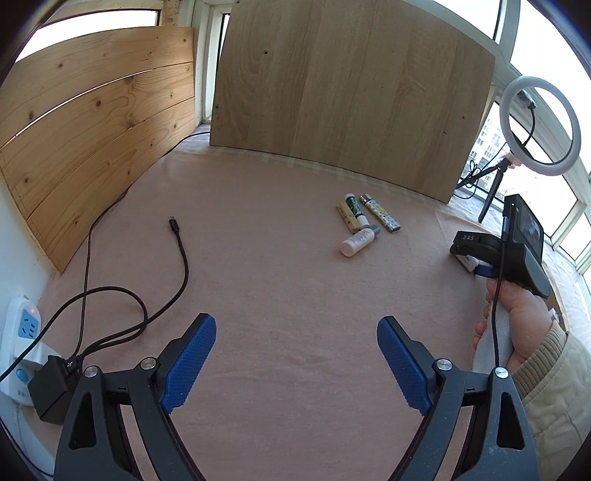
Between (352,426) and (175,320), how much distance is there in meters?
0.19

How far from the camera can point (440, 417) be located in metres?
0.04

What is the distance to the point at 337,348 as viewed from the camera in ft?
0.65

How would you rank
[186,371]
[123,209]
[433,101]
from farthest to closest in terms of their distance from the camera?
[433,101]
[123,209]
[186,371]

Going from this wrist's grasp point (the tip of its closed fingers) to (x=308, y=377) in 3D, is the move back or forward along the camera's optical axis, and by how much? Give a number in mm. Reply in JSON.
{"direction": "forward", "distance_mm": 47}

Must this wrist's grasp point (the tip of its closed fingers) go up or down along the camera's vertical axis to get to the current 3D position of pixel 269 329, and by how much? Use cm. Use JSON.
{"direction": "down", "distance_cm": 3.8}

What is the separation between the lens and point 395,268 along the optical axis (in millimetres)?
278

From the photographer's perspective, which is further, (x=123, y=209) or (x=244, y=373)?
(x=123, y=209)

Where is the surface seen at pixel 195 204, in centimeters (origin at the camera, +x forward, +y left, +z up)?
(29.2, 14.2, 6.6)

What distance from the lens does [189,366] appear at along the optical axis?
76 mm

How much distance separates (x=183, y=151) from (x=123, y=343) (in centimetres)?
37.4

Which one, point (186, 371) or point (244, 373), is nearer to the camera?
point (186, 371)

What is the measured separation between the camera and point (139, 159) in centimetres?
29.9

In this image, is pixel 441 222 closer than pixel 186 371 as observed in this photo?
No

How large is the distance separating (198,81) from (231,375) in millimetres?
579

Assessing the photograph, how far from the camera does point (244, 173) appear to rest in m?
0.36

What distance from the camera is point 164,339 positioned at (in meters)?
0.17

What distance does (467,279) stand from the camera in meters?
0.29

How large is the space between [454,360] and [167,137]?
0.60 metres

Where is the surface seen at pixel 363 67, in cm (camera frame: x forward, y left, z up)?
(29.9, -12.2, 33.4)

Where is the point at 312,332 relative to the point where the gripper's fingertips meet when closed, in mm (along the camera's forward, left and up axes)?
(76, -16, -42)

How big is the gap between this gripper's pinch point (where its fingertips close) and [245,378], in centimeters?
9.2

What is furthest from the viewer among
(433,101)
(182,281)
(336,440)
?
(433,101)

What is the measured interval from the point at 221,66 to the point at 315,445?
0.57 metres

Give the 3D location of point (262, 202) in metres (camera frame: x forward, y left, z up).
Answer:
(0.316, 0.049, 0.069)

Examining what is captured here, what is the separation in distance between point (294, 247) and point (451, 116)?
1.389ft

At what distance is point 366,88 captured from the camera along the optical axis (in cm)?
32.5
